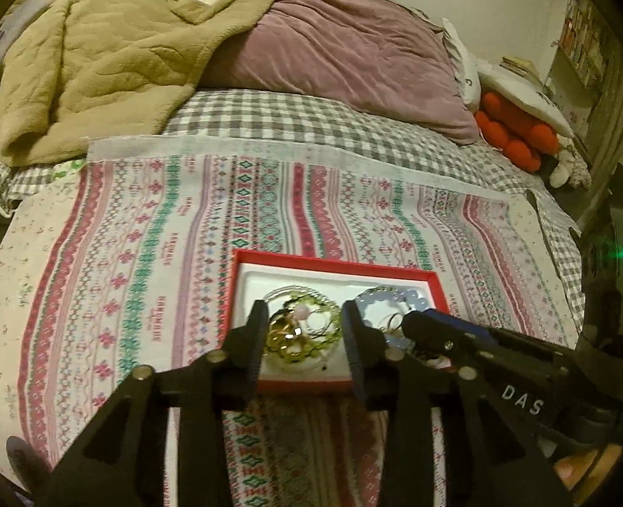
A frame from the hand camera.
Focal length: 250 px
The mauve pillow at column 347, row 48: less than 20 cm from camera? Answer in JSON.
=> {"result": false}
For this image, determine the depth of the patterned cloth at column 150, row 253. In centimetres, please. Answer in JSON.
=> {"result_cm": 20.2}
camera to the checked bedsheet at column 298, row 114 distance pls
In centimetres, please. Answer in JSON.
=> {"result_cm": 36.3}
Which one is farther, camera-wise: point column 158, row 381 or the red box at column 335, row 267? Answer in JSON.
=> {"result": "red box at column 335, row 267"}
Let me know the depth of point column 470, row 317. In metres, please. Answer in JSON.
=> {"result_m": 0.254}
